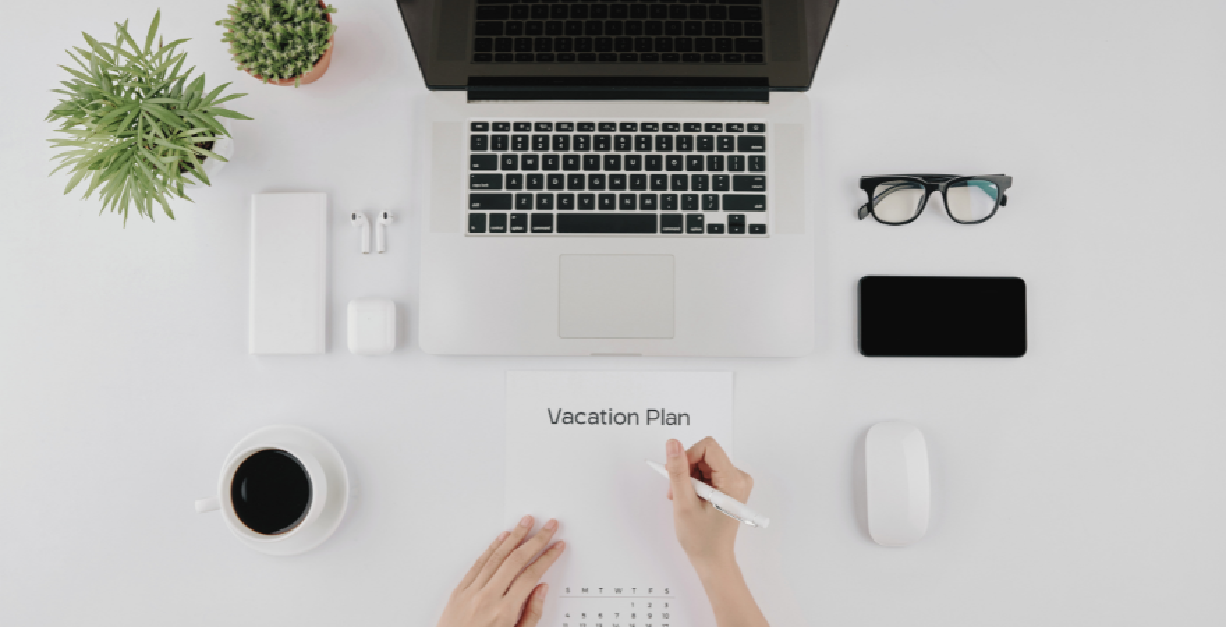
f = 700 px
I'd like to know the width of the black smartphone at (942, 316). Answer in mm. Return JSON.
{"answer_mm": 73}

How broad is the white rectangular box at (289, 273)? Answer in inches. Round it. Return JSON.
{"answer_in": 3}

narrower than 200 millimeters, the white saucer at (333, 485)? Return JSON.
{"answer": true}

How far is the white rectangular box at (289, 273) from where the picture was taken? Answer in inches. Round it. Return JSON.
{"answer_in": 25}

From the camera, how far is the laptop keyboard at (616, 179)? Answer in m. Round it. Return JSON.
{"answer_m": 0.63}

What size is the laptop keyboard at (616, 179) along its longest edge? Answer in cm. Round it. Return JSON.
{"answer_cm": 27}

